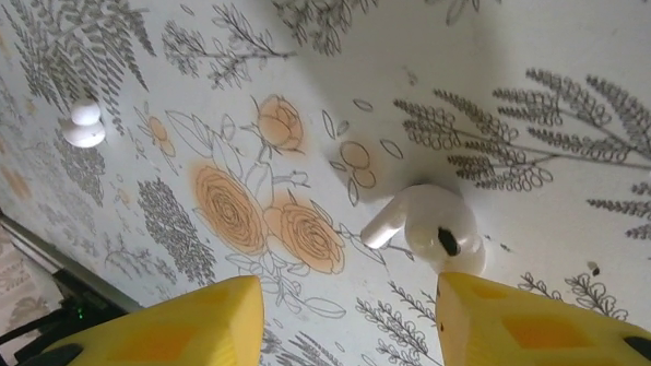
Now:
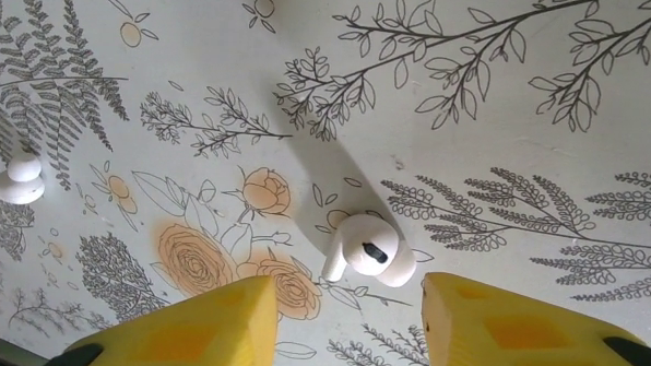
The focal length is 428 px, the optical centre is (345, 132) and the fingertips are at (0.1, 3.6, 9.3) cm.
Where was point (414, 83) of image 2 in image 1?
out of view
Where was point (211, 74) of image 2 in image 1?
out of view
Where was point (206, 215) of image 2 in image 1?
[230, 155]
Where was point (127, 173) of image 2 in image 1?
[162, 113]
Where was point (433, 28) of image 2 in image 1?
out of view
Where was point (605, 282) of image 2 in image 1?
out of view
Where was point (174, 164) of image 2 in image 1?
[197, 99]
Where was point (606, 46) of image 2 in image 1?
out of view
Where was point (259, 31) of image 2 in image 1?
out of view
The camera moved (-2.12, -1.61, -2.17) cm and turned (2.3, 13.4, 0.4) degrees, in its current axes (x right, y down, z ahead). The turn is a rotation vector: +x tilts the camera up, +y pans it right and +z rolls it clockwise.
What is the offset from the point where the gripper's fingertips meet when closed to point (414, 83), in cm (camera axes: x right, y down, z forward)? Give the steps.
In image 1: out of view, so can't triangulate
Depth ≈ 10.1 cm
Right of the camera = (x - centre x) * depth / focal length = (414 - 345) * 10.1 / 428 = 1.6 cm
Down from the camera = (y - centre y) * depth / focal length = (83 - 132) * 10.1 / 428 = -1.2 cm
From the fingertips = (right, down, depth) - fingertips = (1.6, -1.2, 10.1) - (0.1, 3.6, 9.3) = (1.5, -4.8, 0.8) cm
Between the fingers? no
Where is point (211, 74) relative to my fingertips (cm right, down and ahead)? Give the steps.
In image 1: out of view, so can't triangulate
Depth ≈ 12.6 cm
Right of the camera = (x - centre x) * depth / focal length = (211 - 345) * 12.6 / 428 = -3.9 cm
Down from the camera = (y - centre y) * depth / focal length = (74 - 132) * 12.6 / 428 = -1.7 cm
From the fingertips = (right, down, depth) - fingertips = (-3.9, -1.7, 12.6) - (0.1, 3.6, 9.3) = (-4.0, -5.3, 3.3) cm
Between the fingers? no
